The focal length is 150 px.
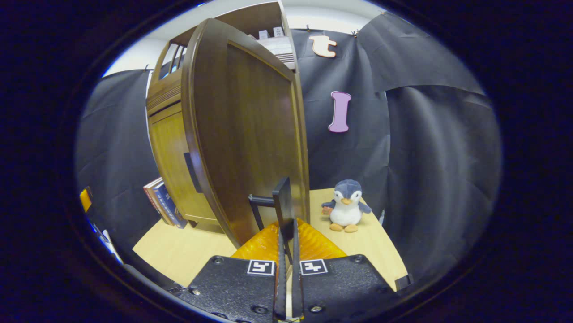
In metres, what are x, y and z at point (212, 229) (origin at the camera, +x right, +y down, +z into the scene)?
(-0.366, 0.352, 0.558)

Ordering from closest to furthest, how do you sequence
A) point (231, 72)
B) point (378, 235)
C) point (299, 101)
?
point (231, 72), point (299, 101), point (378, 235)

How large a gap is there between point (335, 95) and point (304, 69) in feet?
0.94

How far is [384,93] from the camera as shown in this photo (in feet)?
2.23

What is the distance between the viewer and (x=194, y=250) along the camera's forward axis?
1.333ft

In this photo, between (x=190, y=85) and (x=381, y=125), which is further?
(x=381, y=125)

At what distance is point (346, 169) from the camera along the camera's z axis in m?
0.95

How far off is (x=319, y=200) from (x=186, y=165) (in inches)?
25.54

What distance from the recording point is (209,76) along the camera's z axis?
84 mm

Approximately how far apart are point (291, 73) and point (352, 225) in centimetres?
59.9

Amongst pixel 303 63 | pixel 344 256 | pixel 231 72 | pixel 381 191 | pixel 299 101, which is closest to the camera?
pixel 344 256

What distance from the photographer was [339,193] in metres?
0.46

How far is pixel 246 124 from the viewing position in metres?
0.14

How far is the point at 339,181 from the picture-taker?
38.99 inches

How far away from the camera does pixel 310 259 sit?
7.2cm

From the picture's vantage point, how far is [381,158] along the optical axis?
848 millimetres

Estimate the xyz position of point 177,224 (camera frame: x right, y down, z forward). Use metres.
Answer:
(-0.582, 0.351, 0.517)

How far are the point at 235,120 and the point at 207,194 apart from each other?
0.08 m

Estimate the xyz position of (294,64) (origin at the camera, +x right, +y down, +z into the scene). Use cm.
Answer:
(1.7, -27.7, 26.7)

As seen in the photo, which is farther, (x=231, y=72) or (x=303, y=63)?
(x=303, y=63)

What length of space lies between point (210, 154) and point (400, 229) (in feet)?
3.62

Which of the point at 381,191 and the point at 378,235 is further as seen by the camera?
the point at 381,191

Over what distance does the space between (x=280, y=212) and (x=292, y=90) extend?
287mm
